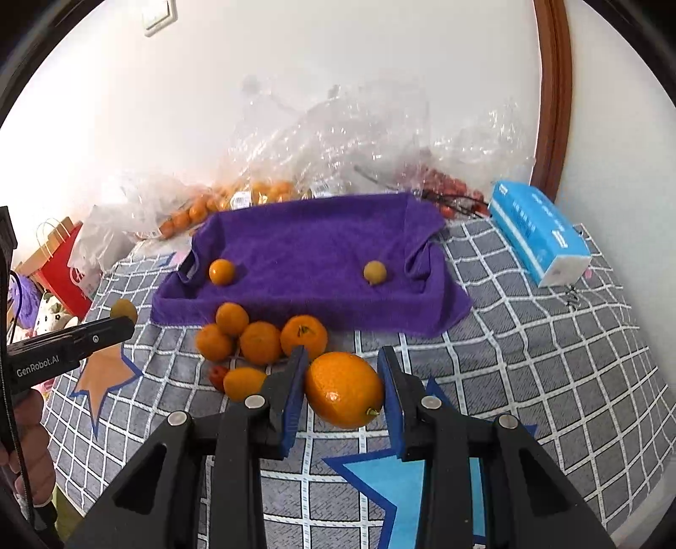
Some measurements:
- closer to camera (point (x=160, y=169) vs point (x=293, y=425)): point (x=293, y=425)
- depth of the orange fruit at pixel (x=344, y=390): 8.9 cm
- the small red fruit at pixel (x=218, y=377) depth (from camera): 21.3 cm
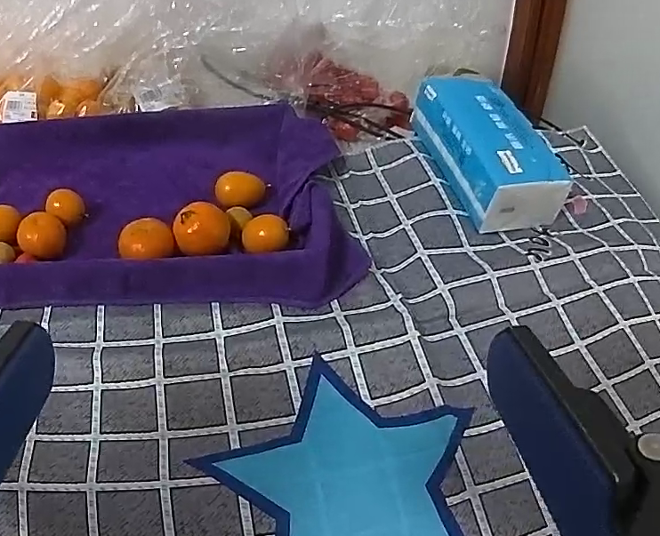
- closer to camera (point (x=299, y=194) vs the purple towel-lined tray at pixel (x=118, y=278)): the purple towel-lined tray at pixel (x=118, y=278)
- depth of point (x=535, y=17): 64.7 cm
- the blue tissue pack at pixel (x=491, y=153) depth (from camera): 43.3 cm
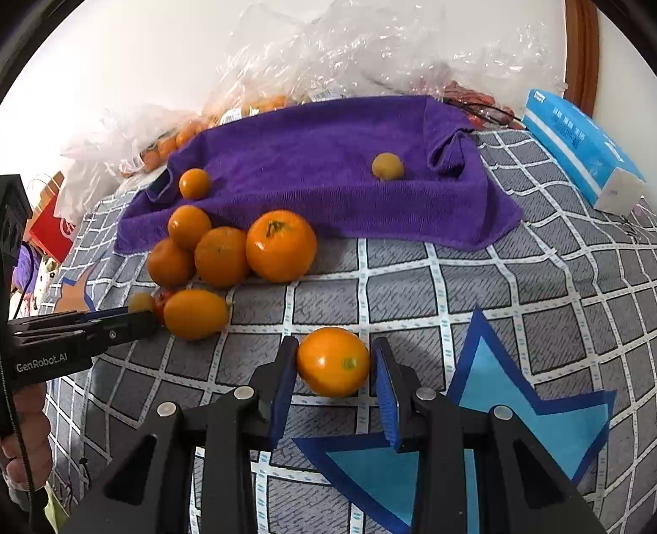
- closer to camera (the small orange at pixel (x=334, y=361) vs the grey checked bedcover at pixel (x=522, y=287)): the small orange
- depth of the purple towel at pixel (x=323, y=168): 23.2 cm
- point (x=429, y=342) depth (from camera): 11.9 cm
